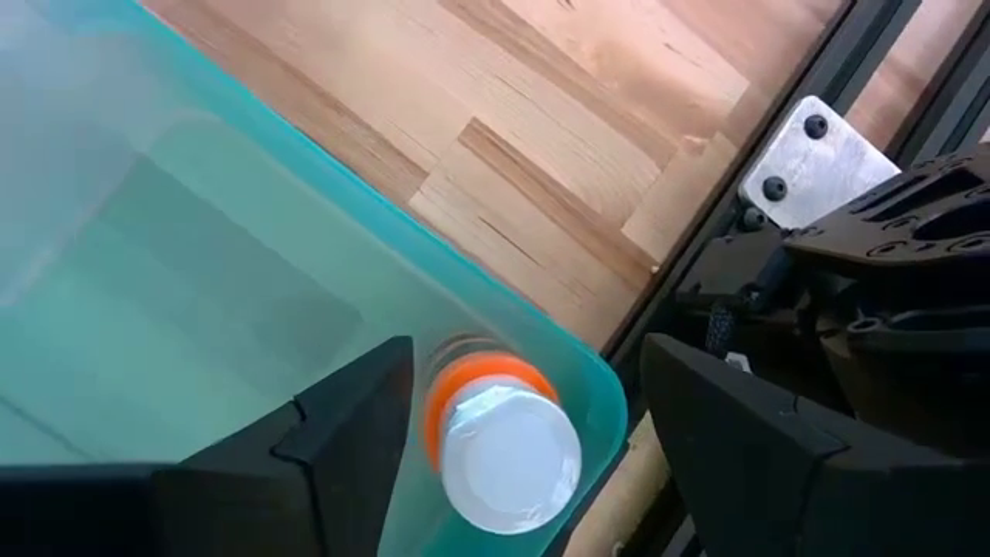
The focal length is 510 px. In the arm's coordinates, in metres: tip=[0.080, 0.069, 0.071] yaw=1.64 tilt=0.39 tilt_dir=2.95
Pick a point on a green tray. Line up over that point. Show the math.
Green tray: at (184, 265)
Going straight down, the gripper lands at: (497, 325)
Gap right in the image ≈ -0.114 m
Gap up in the image ≈ 0.023 m
Image right, in the arm's axes = (cos(yaw), sin(yaw)) = (cos(1.64), sin(1.64)) = (-0.069, 0.998)
Image up, in the arm's axes = (-sin(yaw), cos(yaw)) = (-0.998, -0.069)
Move = gap right × image right + gap up × image up = -0.114 × (-0.069, 0.998) + 0.023 × (-0.998, -0.069) = (-0.015, -0.115) m
Target = tip + move = (0.080, 0.069) + (-0.015, -0.115) = (0.065, -0.046) m
Distance to move = √((-0.015)² + (-0.115)²) = 0.116 m
Lined up before moving (within 0.02 m)? 0.116 ≥ 0.02, so no
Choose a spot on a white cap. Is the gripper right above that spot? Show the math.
White cap: at (495, 441)
Going straight down, the gripper lands at: (497, 325)
Gap right in the image ≈ -0.011 m
Gap up in the image ≈ -0.013 m
Image right, in the arm's axes = (cos(yaw), sin(yaw)) = (cos(1.64), sin(1.64)) = (-0.069, 0.998)
Image up, in the arm's axes = (-sin(yaw), cos(yaw)) = (-0.998, -0.069)
Move = gap right × image right + gap up × image up = -0.011 × (-0.069, 0.998) + (-0.013) × (-0.998, -0.069) = (0.014, -0.010) m
Target = tip + move = (0.080, 0.069) + (0.014, -0.010) = (0.094, 0.059) m
Distance to move = √(0.014² + (-0.010)²) = 0.017 m
Lined up (within 0.02 m)? 0.017 < 0.02, so yes
